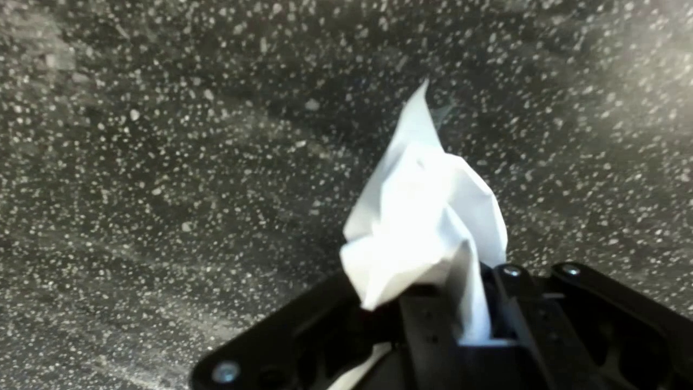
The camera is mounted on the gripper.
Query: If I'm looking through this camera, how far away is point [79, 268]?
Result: Roughly 19.7 cm.
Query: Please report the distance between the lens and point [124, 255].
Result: Roughly 19.0 cm.
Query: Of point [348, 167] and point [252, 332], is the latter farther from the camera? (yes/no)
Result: No.
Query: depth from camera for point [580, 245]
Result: Roughly 16.3 cm.
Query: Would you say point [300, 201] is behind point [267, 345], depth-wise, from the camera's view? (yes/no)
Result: Yes.
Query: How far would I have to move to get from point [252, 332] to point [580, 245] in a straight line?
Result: Roughly 13.5 cm.
